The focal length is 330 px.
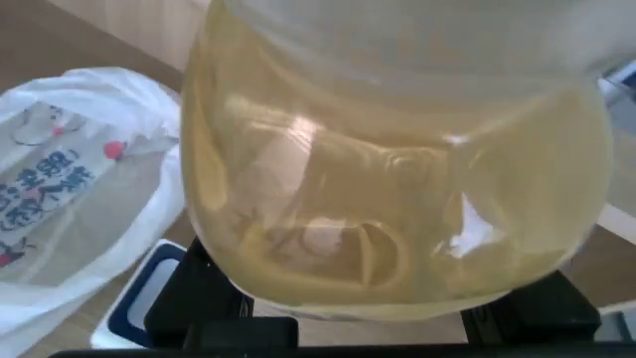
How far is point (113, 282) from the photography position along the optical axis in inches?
12.34

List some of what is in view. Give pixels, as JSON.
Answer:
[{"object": "bottle", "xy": [398, 179]}]

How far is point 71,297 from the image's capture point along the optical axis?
28.5 cm
